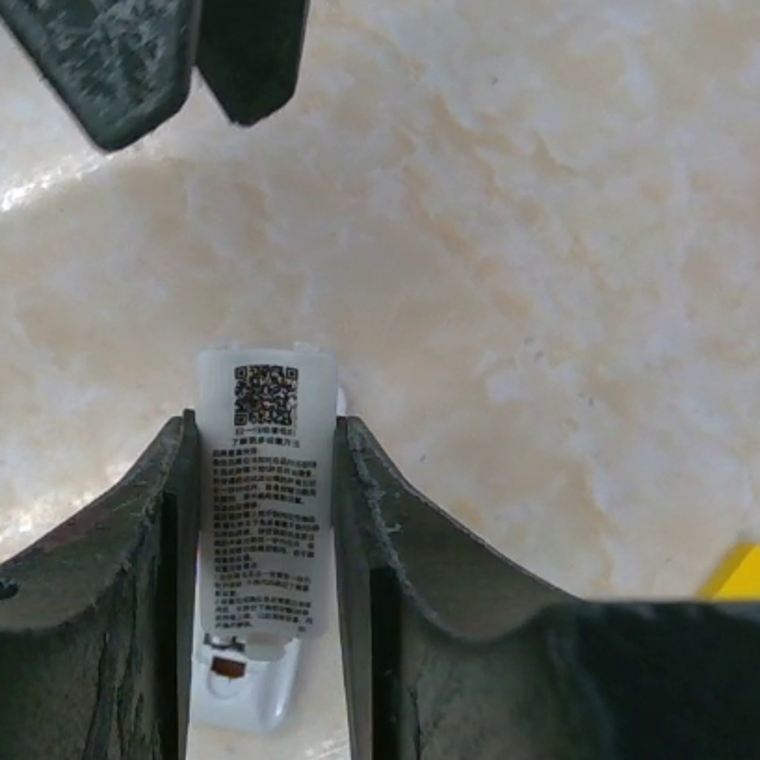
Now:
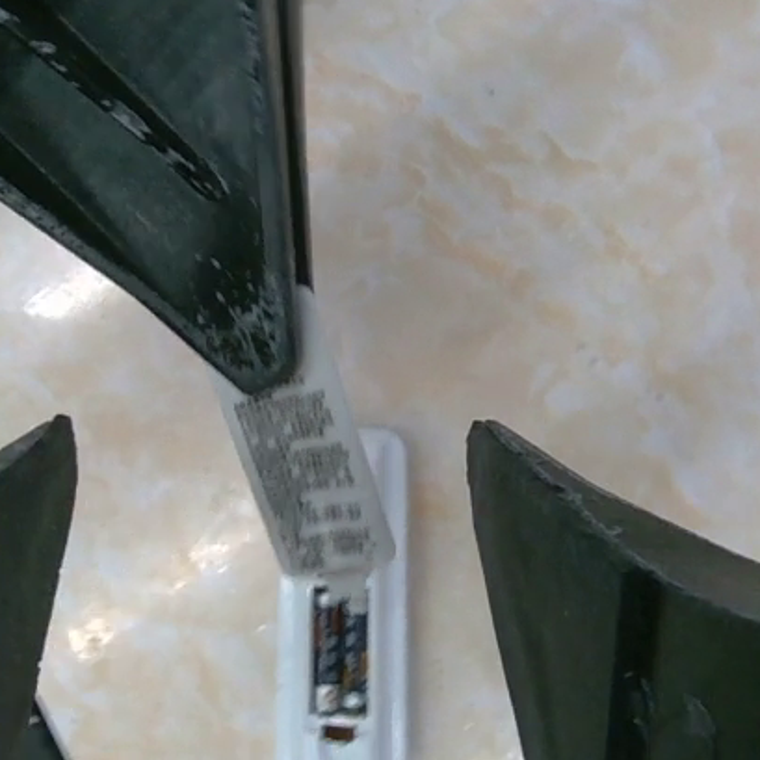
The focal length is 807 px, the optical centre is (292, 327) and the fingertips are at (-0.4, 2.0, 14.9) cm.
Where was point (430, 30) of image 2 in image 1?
[448, 7]
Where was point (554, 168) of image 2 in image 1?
[538, 166]
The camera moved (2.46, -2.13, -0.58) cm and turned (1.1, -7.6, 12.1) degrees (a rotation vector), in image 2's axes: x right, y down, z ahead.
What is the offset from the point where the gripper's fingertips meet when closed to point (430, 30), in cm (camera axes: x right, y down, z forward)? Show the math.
Match in image 1: (448, 7)
Lens distortion: small
With the camera's turn undone = (448, 7) rotated by (-1.1, 7.6, -12.1) degrees = (488, -22)
Disparity in x = 488 - 430 = 58 px
Pixels from centre = 488 - 292 = 196 px
Depth = (focal length * move right - pixels from centre * move ahead) / disparity = (807 * 2.46 - 196 * (-0.58)) / 58 = (1985.22 - (-113.68)) / 58 = 2098.9 / 58 = 36.2 cm
Right of the camera = (x - centre x) * depth / focal length = (430 - 292) * 36.2 / 807 = 6.2 cm
Down from the camera = (y - centre y) * depth / focal length = (30 - 327) * 36.2 / 807 = -13.3 cm
Offset = (right, down, depth) - fingertips = (6.2, -13.3, 36.2) - (-0.4, 2.0, 14.9) = (6.6, -15.3, 21.3) cm
Between the fingers? no
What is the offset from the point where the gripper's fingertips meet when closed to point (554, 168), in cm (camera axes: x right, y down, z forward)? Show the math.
Match in image 1: (538, 166)
Lens distortion: small
With the camera's turn undone = (538, 166) rotated by (-1.1, 7.6, -12.1) degrees = (618, 113)
Disparity in x = 618 - 554 = 64 px
Pixels from centre = 618 - 292 = 326 px
Depth = (focal length * move right - pixels from centre * move ahead) / disparity = (807 * 2.46 - 326 * (-0.58)) / 64 = (1985.22 - (-189.08)) / 64 = 2174.3 / 64 = 34.0 cm
Right of the camera = (x - centre x) * depth / focal length = (554 - 292) * 34.0 / 807 = 11.0 cm
Down from the camera = (y - centre y) * depth / focal length = (168 - 327) * 34.0 / 807 = -6.7 cm
Offset = (right, down, depth) - fingertips = (11.0, -6.7, 34.0) - (-0.4, 2.0, 14.9) = (11.4, -8.7, 19.1) cm
Between the fingers? no
